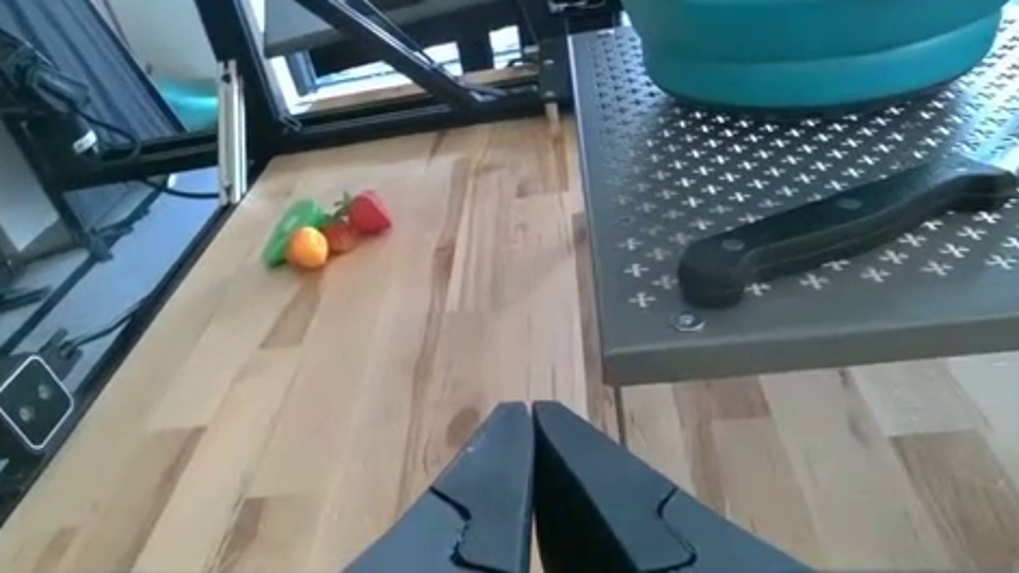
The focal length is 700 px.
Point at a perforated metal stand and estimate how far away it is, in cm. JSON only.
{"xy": [1013, 280], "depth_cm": 17.9}
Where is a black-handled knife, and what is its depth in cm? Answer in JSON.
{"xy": [836, 228], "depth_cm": 19.5}
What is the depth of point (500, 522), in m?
0.067
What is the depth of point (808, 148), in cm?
26.1
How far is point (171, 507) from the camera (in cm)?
35.6
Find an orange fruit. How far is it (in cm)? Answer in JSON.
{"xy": [308, 251], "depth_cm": 52.6}
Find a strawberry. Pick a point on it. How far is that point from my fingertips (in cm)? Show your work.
Where the fingertips would meet: at (540, 425), depth ≈ 10.9 cm
Strawberry: at (368, 219), depth ≈ 55.5 cm
Forward = object depth − fingertip depth = 55.5 − 10.9 = 44.6 cm
Right of the fingertips ≈ -9.2 cm
Down from the fingertips ≈ -8.7 cm
Total distance = √(forward² + right² + down²) = √(44.6² + (-9.2)² + (-8.7)²) = 46.4 cm
